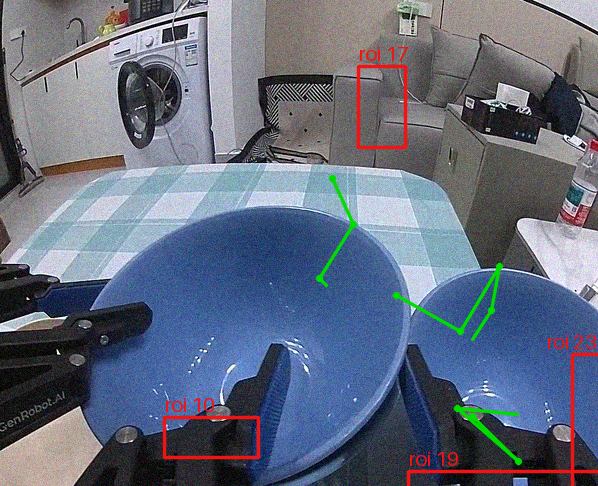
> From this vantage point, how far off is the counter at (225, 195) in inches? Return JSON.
{"value_in": 18.1}
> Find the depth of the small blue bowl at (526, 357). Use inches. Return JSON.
{"value_in": 6.9}
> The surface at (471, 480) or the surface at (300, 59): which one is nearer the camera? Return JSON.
{"value": "surface at (471, 480)"}
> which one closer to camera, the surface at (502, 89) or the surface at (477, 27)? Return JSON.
{"value": "surface at (502, 89)"}
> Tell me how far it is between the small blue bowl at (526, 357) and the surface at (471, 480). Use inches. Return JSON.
{"value_in": 7.3}
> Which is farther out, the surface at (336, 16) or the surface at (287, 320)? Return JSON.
{"value": "surface at (336, 16)"}
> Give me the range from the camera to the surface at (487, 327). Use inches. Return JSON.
{"value_in": 7.4}
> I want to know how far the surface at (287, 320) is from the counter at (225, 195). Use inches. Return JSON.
{"value_in": 12.0}
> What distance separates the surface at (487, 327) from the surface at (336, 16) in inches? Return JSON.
{"value_in": 77.0}
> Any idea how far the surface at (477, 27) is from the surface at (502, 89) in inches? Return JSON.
{"value_in": 44.3}
